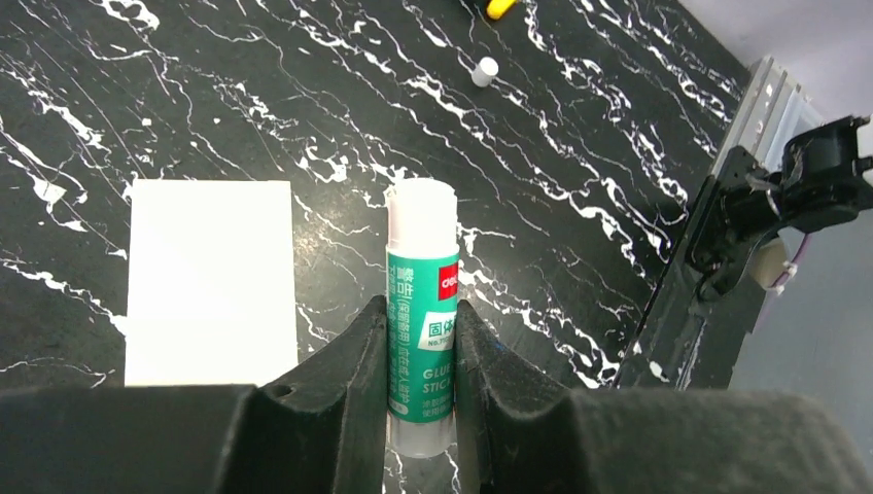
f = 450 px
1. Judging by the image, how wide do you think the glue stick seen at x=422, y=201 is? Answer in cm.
2 cm
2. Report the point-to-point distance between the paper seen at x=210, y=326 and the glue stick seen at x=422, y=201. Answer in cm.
26 cm
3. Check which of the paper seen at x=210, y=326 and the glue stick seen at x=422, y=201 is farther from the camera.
The paper
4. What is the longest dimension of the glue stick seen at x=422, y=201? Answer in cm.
8 cm
